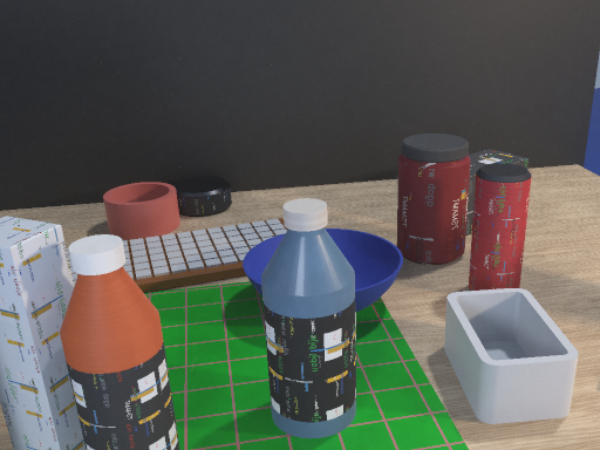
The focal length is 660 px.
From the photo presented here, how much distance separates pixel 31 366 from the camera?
1.368 feet

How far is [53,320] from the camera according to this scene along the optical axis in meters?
0.419

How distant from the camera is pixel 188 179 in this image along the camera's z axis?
97.8cm

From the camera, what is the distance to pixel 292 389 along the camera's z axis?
0.470m

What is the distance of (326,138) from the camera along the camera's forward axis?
1.018 meters

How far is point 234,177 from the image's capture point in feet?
3.348

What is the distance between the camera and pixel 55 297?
419 millimetres

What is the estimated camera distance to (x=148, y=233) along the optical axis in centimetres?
86.3

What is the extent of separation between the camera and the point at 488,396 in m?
0.479

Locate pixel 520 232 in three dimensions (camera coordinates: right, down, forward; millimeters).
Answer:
(219, 7, 638)
